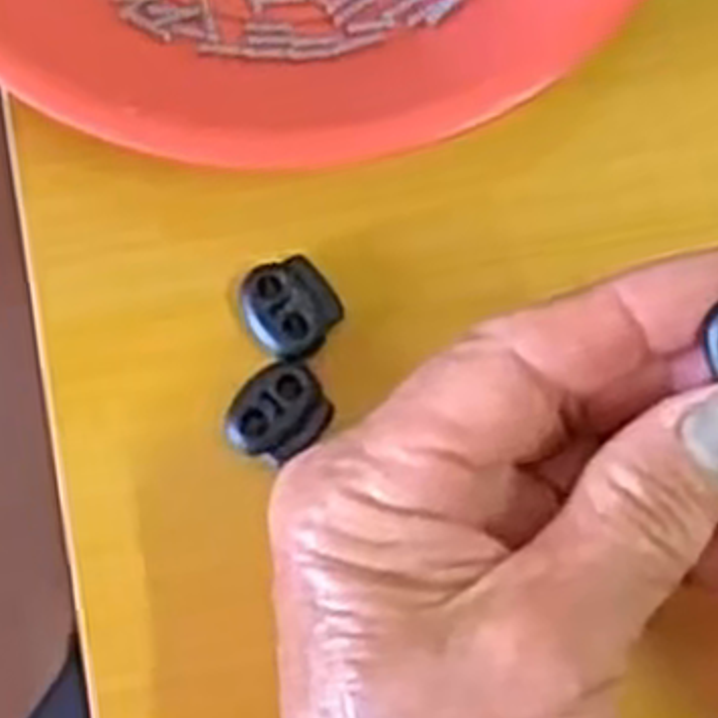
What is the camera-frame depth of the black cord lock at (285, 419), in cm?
34.1
